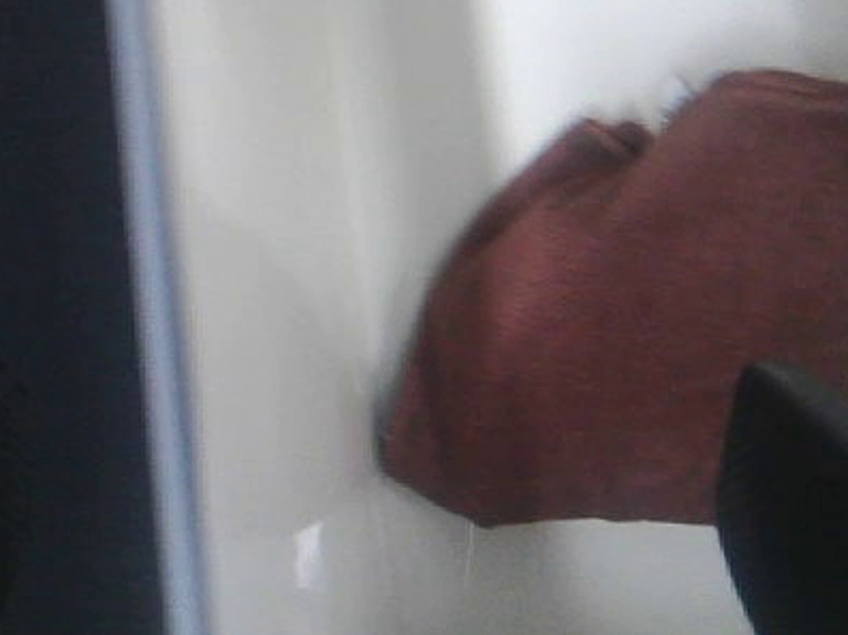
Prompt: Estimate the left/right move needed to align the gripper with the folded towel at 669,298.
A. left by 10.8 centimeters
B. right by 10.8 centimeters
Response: B

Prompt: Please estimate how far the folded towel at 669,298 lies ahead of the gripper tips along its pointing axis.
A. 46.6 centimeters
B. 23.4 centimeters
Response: B

